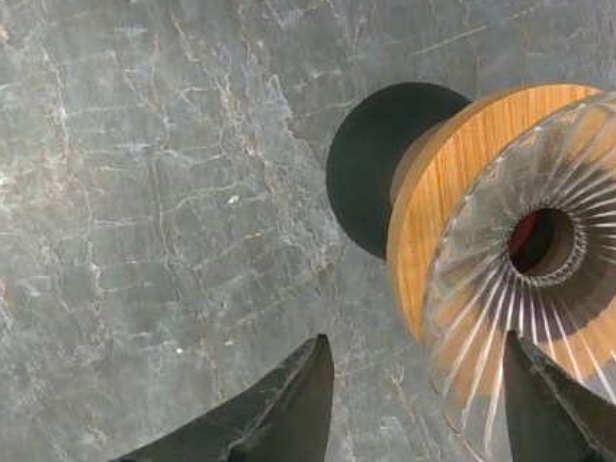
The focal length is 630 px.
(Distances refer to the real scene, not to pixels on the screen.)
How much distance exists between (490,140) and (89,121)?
0.185 m

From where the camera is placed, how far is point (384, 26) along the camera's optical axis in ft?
0.996

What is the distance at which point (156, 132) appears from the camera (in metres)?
0.297

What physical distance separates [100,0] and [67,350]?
155mm

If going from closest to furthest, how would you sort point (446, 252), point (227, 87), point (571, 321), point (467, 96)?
point (446, 252), point (571, 321), point (227, 87), point (467, 96)

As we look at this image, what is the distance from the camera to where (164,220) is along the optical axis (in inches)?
12.07

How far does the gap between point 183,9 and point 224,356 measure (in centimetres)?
16.3

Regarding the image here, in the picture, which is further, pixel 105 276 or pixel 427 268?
pixel 105 276

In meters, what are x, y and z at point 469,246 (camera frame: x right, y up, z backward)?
(0.045, -0.004, -0.170)

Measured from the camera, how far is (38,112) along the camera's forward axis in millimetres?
287

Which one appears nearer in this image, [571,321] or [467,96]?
[571,321]

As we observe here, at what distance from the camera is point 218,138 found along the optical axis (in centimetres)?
30.2

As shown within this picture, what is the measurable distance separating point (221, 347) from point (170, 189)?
8.3cm

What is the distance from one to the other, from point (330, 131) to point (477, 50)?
8.6 centimetres

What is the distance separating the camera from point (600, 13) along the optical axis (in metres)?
0.322

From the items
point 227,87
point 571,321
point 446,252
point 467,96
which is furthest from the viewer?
point 467,96

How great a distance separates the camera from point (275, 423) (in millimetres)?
92

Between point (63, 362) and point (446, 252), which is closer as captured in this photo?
point (446, 252)

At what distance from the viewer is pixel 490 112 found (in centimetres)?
17.3

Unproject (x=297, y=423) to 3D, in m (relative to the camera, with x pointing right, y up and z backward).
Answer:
(-0.002, -0.032, -0.104)

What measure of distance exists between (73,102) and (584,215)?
0.702 feet

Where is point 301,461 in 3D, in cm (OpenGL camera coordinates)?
(-0.1, -4.0, -10.8)

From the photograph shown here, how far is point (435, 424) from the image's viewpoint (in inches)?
14.37
